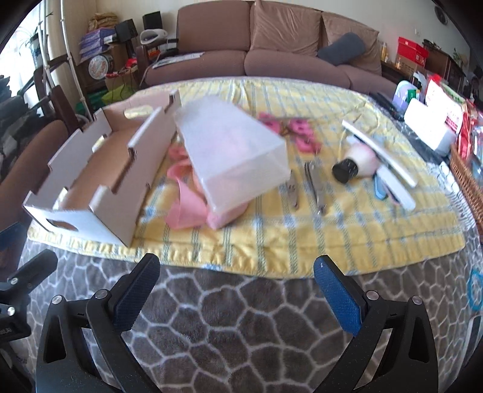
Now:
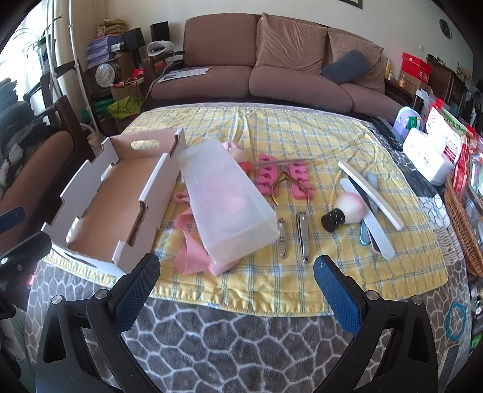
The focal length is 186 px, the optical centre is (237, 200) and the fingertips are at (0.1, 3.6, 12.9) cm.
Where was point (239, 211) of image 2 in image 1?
[241, 142]
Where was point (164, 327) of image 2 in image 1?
[152, 299]
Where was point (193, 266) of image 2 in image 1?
[187, 218]
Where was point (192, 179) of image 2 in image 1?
[188, 125]
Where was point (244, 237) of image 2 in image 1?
[249, 172]
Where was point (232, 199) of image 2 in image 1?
[232, 134]
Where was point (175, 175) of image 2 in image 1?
[170, 134]
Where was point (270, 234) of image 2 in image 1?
[280, 173]
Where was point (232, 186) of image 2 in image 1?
[232, 123]
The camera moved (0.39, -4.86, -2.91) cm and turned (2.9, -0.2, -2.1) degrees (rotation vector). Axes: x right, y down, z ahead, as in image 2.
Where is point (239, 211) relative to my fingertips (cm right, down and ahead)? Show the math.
Match in image 1: (241, 142)
Lens distortion: small
Corrected for the turn = (241, 142) rotated by (-2.9, 0.2, 2.1) degrees = (244, 152)
Disparity in y = 152 - 211 = -59 px
Pixels from centre = 152 - 200 = -48 px
Depth = (focal length × move down - pixels from centre × move ahead) / disparity = (186 × (-4.86) - (-48) × (-2.91)) / (-59) = (-903.96 - 139.68) / (-59) = -1043.64 / (-59) = 17.7 cm
Right of the camera = (x - centre x) × depth / focal length = (239 - 237) × 17.7 / 186 = 0.2 cm
Down from the camera = (y - centre y) × depth / focal length = (211 - 200) × 17.7 / 186 = 1.0 cm
From the fingertips = (right, down, depth) - fingertips = (0.2, 1.0, 17.7) - (0.1, 3.6, 12.9) = (0.1, -2.6, 4.8) cm
Between the fingers? no
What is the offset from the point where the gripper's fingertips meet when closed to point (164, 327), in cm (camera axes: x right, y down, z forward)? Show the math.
Match in image 1: (152, 299)
Lens distortion: too large to triangulate
Depth ≈ 15.4 cm
Right of the camera ≈ -7.7 cm
Down from the camera ≈ 13.5 cm
From the fingertips = (right, down, depth) - fingertips = (-7.7, 13.5, 15.4) - (0.1, 3.6, 12.9) = (-7.8, 9.9, 2.5) cm
Between the fingers? no
